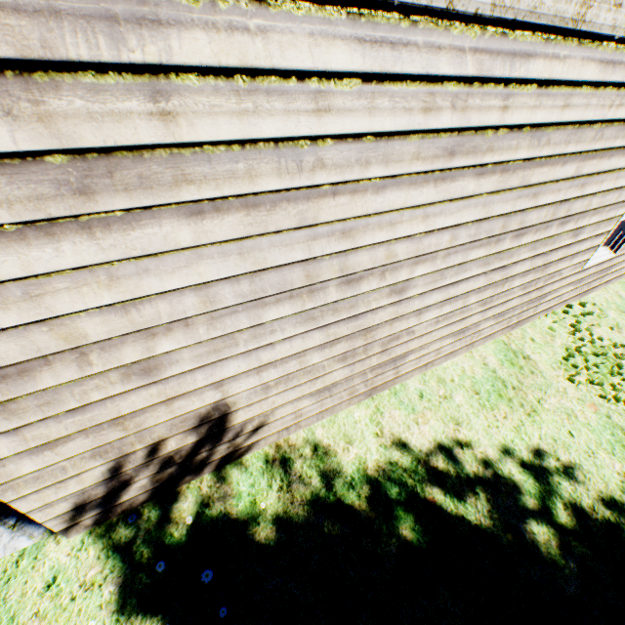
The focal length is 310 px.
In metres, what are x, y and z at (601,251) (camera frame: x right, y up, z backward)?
(4.89, 1.04, -5.30)

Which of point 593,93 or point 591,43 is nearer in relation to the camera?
point 591,43

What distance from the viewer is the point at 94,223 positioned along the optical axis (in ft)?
4.37

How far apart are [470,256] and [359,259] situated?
139cm

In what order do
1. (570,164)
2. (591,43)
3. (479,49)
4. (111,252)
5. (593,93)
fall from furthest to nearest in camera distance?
(570,164) > (593,93) > (591,43) > (479,49) > (111,252)

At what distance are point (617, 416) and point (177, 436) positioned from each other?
5308 millimetres

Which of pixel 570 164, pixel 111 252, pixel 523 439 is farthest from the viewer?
pixel 523 439

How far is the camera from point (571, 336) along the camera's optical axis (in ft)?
16.9

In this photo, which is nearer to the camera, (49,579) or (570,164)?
(49,579)

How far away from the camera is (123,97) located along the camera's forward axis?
113 centimetres

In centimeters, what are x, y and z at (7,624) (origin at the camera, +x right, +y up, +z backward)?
(-227, -232, -232)

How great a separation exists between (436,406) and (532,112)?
10.4ft

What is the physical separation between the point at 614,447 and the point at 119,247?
540cm

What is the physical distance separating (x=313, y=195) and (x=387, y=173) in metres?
0.51

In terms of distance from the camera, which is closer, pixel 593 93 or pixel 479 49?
pixel 479 49

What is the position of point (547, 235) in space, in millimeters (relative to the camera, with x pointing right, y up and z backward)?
(2670, 872, -3553)

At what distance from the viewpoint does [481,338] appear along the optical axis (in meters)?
4.66

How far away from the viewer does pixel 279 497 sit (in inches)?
121

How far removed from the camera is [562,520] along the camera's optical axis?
10.2 feet

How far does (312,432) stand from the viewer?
3609 mm

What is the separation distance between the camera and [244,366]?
7.91ft

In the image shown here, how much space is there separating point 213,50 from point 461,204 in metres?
2.01

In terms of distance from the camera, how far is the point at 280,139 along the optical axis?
149 centimetres
